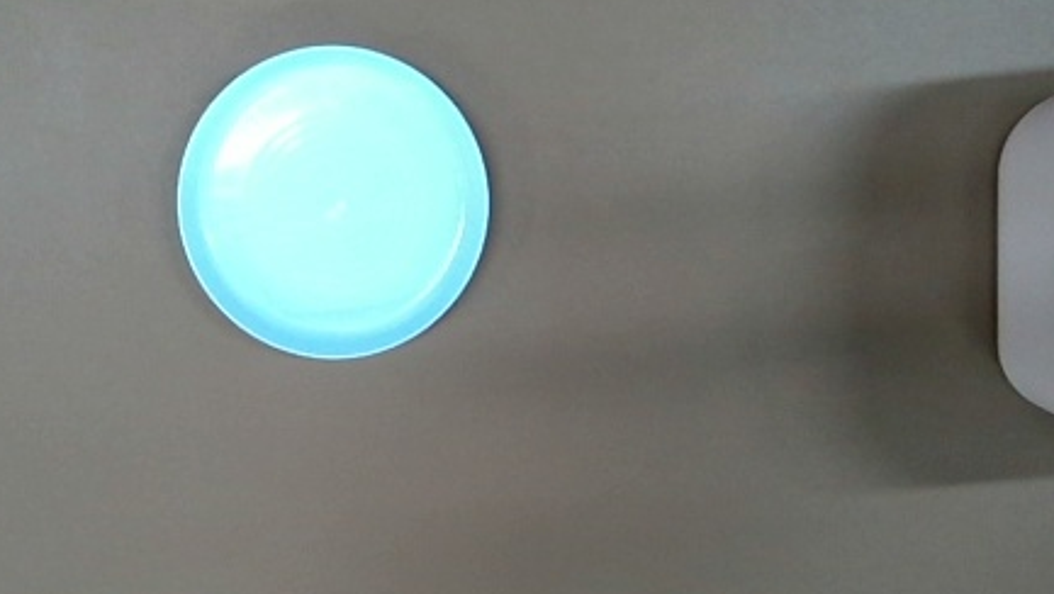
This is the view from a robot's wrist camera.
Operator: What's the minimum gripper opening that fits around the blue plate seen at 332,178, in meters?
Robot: Close to 0.187 m.
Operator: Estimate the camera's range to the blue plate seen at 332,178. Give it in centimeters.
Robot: 57.3 cm from the camera.
